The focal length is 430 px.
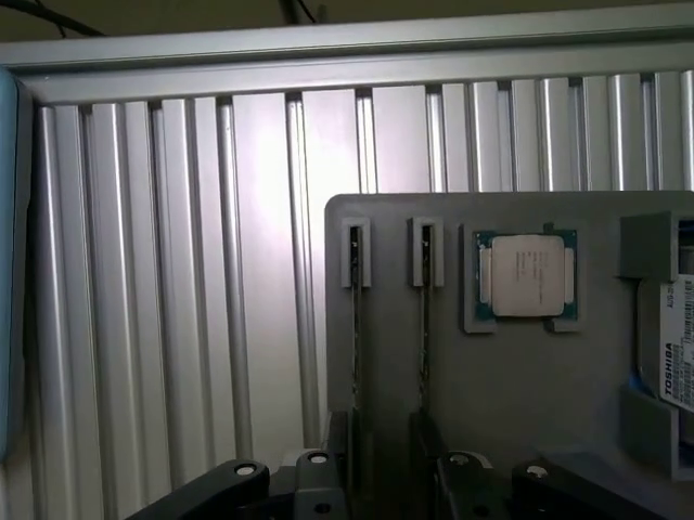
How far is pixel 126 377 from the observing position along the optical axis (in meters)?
0.244

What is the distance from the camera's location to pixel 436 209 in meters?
0.234

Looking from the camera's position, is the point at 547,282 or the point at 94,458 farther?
the point at 94,458

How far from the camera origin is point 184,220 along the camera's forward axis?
0.798ft

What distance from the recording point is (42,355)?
0.245 metres

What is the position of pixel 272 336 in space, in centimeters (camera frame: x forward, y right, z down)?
(24.3, -4.2, 4.1)

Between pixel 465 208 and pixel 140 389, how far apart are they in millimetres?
211

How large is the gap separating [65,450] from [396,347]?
0.201 m

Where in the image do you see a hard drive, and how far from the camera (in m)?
(675, 368), 0.199 m

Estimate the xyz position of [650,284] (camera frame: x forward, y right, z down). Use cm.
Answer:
(21.6, 15.5, 1.0)

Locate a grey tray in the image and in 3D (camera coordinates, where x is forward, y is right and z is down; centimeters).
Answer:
(392, 229), at (23.4, 2.5, -2.0)

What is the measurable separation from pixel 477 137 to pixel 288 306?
14.4cm

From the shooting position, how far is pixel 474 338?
0.768 feet

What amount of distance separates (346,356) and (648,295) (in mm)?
160

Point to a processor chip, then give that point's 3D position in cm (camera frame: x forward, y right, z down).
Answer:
(523, 277), at (22.0, 9.2, 0.7)

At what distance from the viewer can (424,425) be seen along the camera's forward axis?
5.22 inches

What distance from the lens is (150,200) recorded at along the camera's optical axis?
24.3 cm

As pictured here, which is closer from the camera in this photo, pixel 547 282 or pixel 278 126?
pixel 547 282

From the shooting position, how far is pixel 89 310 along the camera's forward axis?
0.800ft
